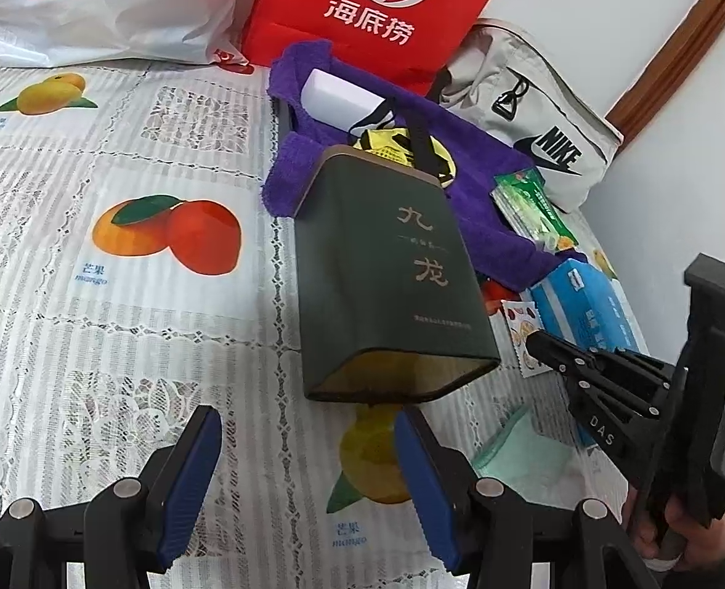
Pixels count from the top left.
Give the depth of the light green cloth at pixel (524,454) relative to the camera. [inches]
Roughly 8.6 inches.

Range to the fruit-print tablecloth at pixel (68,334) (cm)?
Roughly 13.0 centimeters from the viewpoint.

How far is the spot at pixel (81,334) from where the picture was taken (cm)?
13.3 centimeters, roughly.

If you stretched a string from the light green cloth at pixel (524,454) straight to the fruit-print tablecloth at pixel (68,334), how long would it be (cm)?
Straight line: 26.9 centimeters.

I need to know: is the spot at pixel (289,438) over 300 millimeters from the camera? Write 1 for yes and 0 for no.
0

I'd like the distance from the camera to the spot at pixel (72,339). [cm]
13.0 centimeters.

